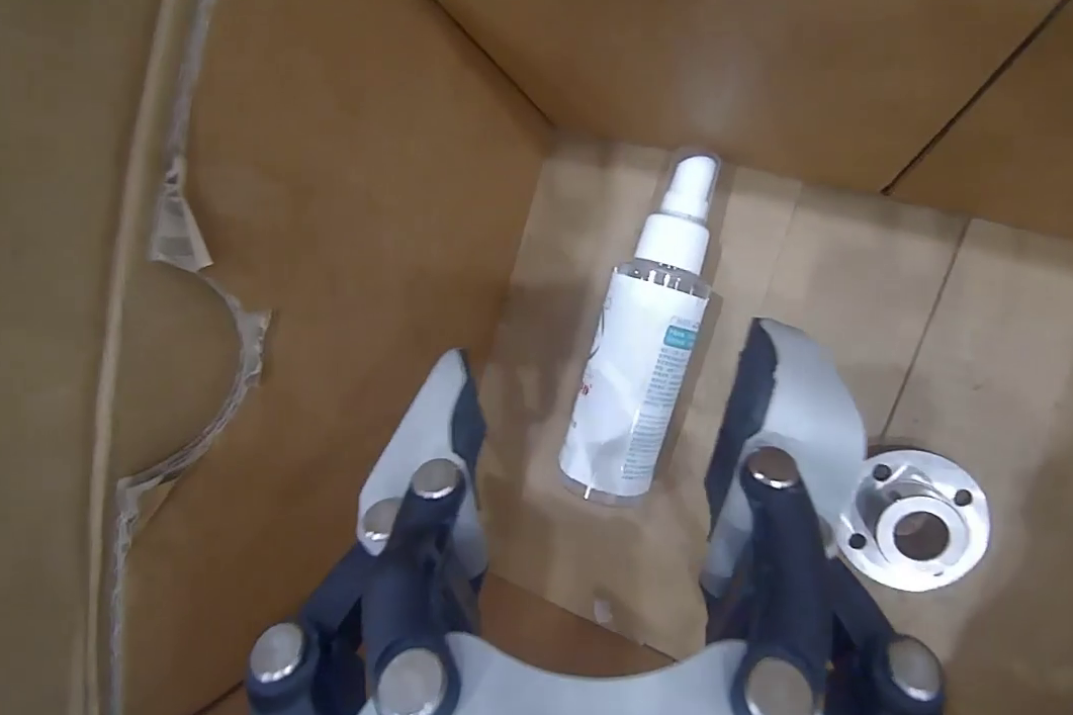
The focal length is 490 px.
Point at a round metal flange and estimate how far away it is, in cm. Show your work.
Location: (914, 527)
Edge pixels: (889, 587), (946, 458)
Apparent span = √((946 - 889)² + (587 - 458)²) = 141 px
Real span ≈ 5.5 cm
Depth = focal length · real span / apparent span = 490 · 5.5 / 141 = 19.1 cm
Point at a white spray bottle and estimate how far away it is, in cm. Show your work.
Location: (653, 304)
Edge pixels: (598, 501), (698, 155)
Apparent span = √((698 - 598)² + (501 - 155)²) = 360 px
Real span ≈ 13.9 cm
Depth = focal length · real span / apparent span = 490 · 13.9 / 360 = 18.9 cm
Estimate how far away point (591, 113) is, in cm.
19.2
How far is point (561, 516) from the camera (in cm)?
23.5
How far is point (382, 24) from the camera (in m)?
0.125
